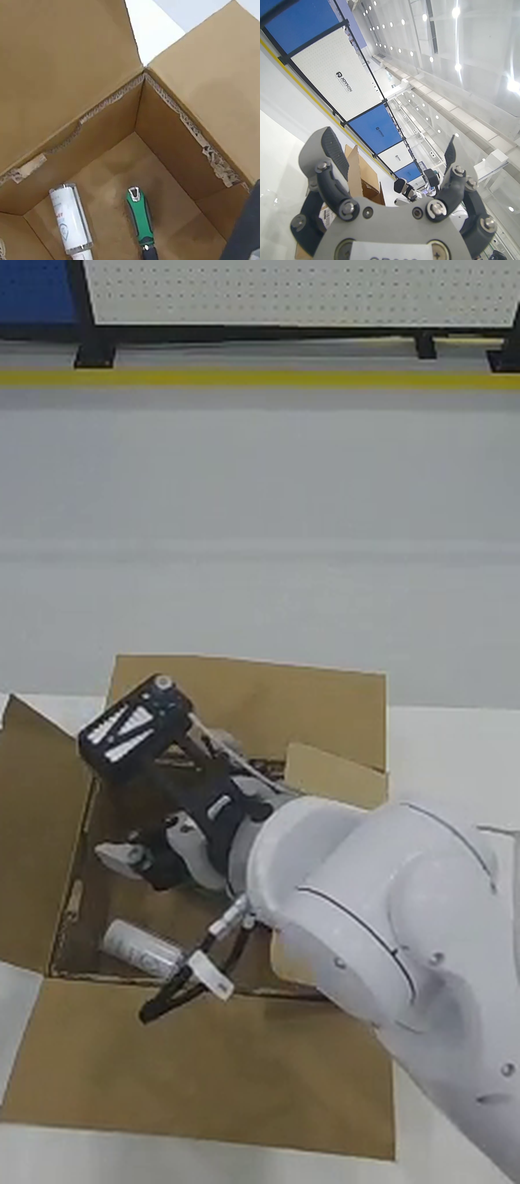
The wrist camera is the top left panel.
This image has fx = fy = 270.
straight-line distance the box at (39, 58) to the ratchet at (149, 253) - 277 mm
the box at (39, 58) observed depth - 235 mm
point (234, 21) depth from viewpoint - 318 mm
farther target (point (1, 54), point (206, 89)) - point (206, 89)
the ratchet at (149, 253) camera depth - 357 mm
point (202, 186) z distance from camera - 353 mm
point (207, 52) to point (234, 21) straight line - 51 mm
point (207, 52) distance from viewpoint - 307 mm
